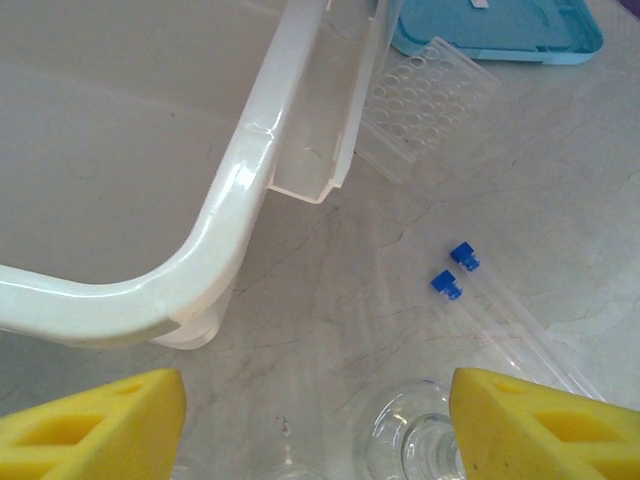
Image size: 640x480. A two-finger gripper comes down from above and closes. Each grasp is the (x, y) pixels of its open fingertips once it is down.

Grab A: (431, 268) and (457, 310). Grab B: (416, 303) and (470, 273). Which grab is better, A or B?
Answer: A

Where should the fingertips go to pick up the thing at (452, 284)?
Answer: [[419, 267], [470, 309]]

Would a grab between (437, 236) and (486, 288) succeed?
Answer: Yes

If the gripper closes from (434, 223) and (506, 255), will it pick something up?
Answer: No

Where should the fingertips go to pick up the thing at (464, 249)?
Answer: [[432, 242], [494, 276]]

